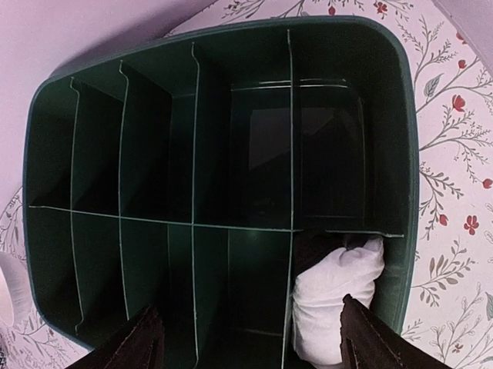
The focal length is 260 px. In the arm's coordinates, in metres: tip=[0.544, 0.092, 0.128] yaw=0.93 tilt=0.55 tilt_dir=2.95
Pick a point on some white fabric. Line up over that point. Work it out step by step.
White fabric: at (344, 272)
Spot straight below the gripper: (286, 254)
Offset right in the picture ~ 0.041 m
Offset up in the picture ~ 0.004 m
Picture right, in the arm's axes = (cos(yaw), sin(yaw)) = (cos(0.93), sin(0.93)) = (0.598, 0.802)
Picture up, in the arm's axes = (-sin(yaw), cos(yaw)) = (-0.802, 0.598)
Move = offset right * picture right + offset up * picture up = 0.041 * (0.598, 0.802) + 0.004 * (-0.802, 0.598) = (0.021, 0.035) m
Goal = tip + move = (0.544, 0.092) + (0.021, 0.035) = (0.565, 0.127) m
Length of the move = sqrt(0.021**2 + 0.035**2) = 0.041 m
Lined up to begin with (within 0.02 m)? 0.041 >= 0.02, so no
